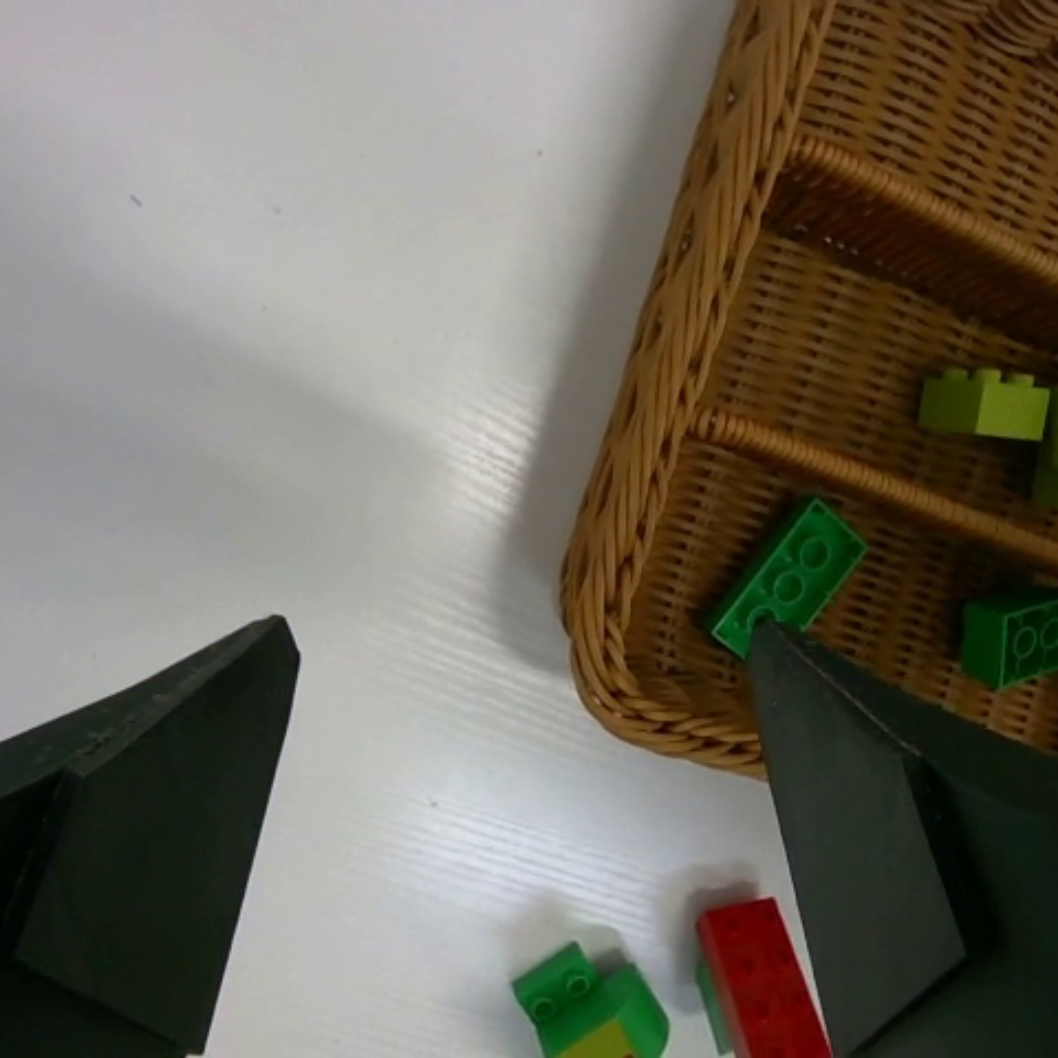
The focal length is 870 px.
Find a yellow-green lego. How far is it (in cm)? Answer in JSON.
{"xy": [992, 406], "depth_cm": 31.3}
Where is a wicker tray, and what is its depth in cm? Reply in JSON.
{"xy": [942, 126], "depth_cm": 32.5}
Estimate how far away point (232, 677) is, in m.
0.122
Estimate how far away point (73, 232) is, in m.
0.266
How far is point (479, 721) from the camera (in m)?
0.325
